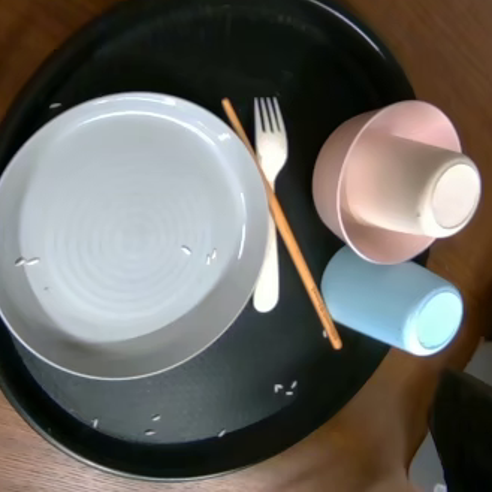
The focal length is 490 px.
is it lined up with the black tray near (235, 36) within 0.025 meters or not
Nope.
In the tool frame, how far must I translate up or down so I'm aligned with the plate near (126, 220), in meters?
Down by 0.067 meters.
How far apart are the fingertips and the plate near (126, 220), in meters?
0.233 meters.
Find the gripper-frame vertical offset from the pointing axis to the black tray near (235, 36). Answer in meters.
Up by 0.042 meters.
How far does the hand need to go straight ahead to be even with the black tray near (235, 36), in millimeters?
274 millimeters.
